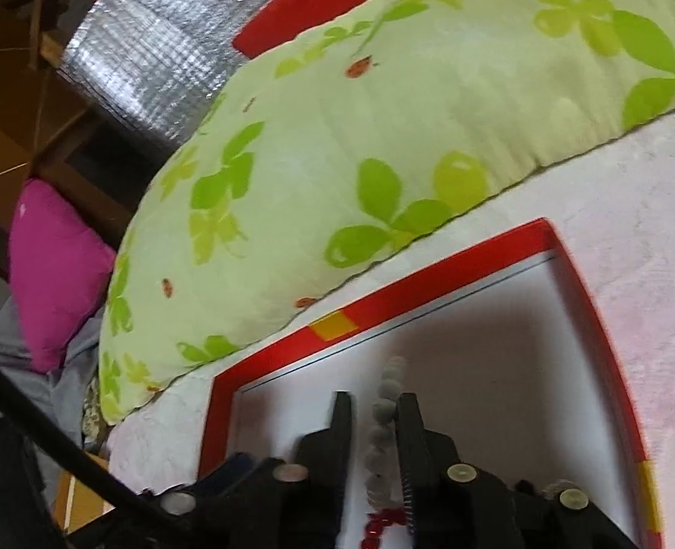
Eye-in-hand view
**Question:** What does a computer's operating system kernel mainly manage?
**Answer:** Hardware resources, such as memory and processor time

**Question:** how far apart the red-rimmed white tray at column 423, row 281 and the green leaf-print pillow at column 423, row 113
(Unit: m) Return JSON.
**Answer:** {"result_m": 0.098}

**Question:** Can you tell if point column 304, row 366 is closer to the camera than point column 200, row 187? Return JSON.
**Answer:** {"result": true}

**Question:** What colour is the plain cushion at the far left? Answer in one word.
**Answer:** Magenta

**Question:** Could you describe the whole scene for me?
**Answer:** A dark gripper reaches over a shallow white tray with a red and yellow rim, where a string of whitish and red beads can be seen. Behind the tray is a pale green pillow printed with leaves, with a bright pink cushion off to the left. Some shiny silver material is visible in the background.

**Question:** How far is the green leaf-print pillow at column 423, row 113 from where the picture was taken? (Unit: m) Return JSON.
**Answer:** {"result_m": 0.195}

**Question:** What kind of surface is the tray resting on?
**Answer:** It rests on a pale pinkish-white cloth that looks like bedding.

